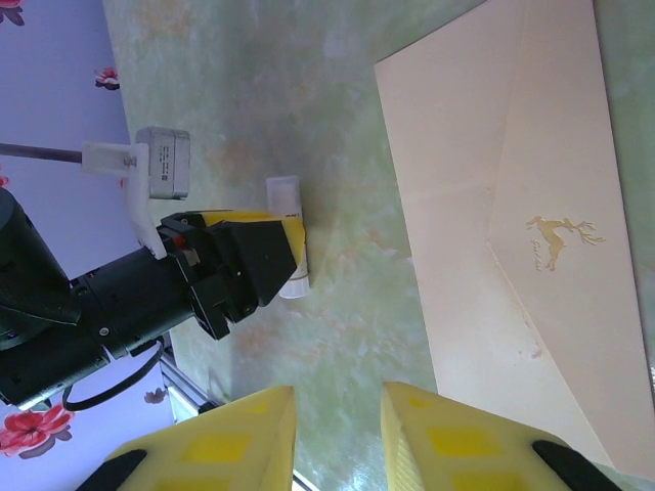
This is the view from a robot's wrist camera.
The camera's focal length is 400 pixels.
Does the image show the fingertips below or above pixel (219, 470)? above
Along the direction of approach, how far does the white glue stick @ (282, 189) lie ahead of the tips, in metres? 0.235 m
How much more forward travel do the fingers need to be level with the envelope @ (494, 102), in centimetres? 12.9 cm
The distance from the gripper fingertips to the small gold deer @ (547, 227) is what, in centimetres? 13.8 cm
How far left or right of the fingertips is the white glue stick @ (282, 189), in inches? left: 1.5 in
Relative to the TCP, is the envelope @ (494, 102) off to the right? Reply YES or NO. YES
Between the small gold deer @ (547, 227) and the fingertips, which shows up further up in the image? the small gold deer @ (547, 227)
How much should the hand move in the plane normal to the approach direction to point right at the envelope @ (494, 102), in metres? right: 0.076 m; up: 0.055 m
